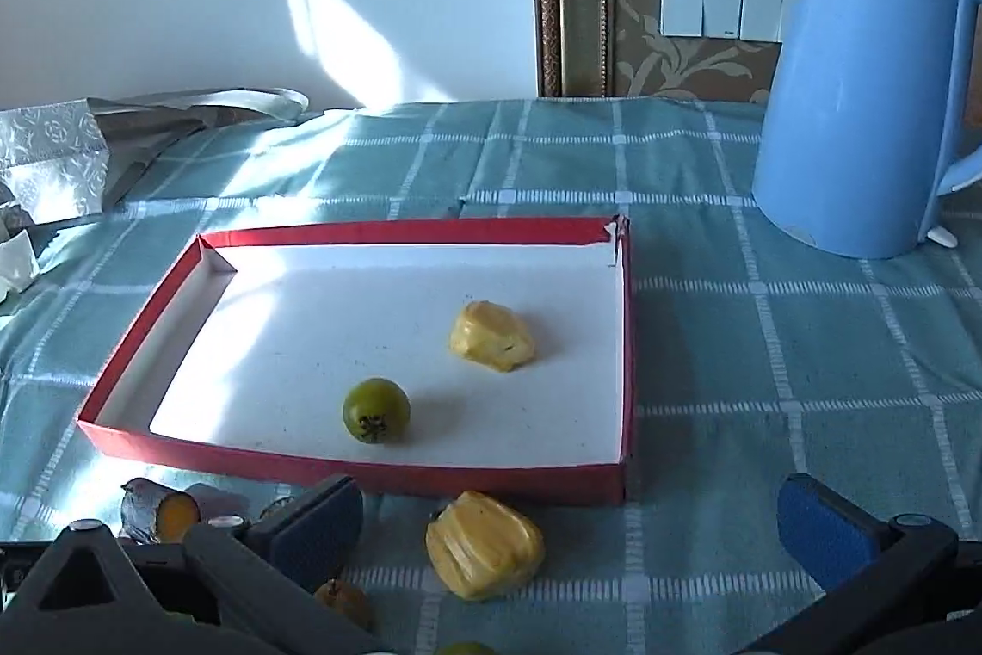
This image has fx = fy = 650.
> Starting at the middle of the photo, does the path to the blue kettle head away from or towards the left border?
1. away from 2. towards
1
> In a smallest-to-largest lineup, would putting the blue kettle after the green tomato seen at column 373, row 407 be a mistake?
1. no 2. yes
1
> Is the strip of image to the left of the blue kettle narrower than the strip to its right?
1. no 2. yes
1
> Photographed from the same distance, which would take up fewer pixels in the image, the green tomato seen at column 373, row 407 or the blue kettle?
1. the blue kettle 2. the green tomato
2
